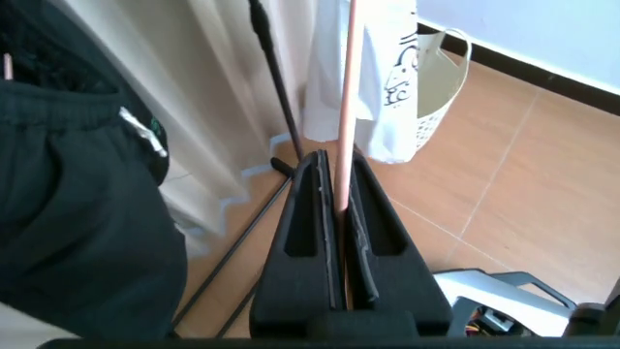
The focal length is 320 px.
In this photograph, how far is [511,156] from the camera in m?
1.287

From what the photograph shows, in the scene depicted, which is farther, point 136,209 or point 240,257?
point 240,257

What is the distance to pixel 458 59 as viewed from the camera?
60.29 inches

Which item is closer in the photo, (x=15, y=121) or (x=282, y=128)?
(x=15, y=121)

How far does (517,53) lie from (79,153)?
1634mm

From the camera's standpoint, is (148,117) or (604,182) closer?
(148,117)

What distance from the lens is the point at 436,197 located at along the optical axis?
1.256 meters

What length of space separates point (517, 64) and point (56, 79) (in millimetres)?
1637

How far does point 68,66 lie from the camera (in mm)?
382

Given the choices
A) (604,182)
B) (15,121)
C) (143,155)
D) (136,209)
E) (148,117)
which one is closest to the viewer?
(15,121)

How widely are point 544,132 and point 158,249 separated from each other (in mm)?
1499

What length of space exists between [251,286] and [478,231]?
0.874 m

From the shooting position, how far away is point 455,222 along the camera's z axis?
3.946 ft

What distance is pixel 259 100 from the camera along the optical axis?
1.194 meters

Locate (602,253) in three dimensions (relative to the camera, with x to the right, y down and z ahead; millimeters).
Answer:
(1017, 277, 1094)

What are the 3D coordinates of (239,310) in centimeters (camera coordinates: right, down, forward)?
(-25.5, 50.4, 116.4)

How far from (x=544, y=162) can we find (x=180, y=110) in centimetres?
135.4

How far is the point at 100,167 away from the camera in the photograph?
0.333m

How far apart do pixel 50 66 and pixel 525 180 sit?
1451 mm

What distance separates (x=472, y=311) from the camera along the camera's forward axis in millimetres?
847

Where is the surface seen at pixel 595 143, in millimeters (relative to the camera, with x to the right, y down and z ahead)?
(1145, -119, 1260)

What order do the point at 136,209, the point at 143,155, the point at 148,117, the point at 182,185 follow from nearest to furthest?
1. the point at 136,209
2. the point at 143,155
3. the point at 148,117
4. the point at 182,185

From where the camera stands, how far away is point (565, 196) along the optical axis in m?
1.190
